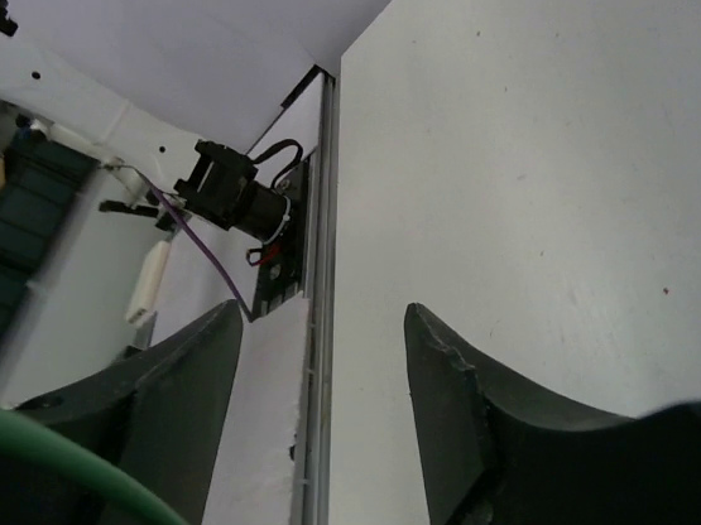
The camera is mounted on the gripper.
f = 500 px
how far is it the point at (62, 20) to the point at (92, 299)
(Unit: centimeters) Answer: 212.6
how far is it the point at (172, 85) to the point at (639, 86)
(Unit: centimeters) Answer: 72.7
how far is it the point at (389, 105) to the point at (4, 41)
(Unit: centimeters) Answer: 36.0
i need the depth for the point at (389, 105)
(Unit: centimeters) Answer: 54.3
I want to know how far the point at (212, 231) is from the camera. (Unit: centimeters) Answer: 87.7
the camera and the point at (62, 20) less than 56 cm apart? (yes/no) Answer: No.
